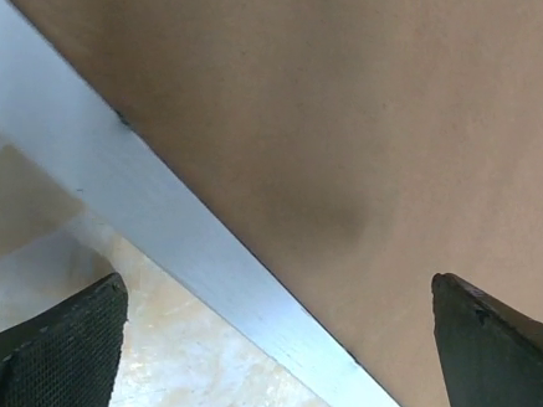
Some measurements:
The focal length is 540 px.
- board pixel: (x=440, y=81)
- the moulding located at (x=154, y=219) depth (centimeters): 15
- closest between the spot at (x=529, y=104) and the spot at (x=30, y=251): spot at (x=30, y=251)
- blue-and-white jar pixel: no blue-and-white jar in view
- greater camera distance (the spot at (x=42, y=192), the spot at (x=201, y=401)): spot at (x=201, y=401)
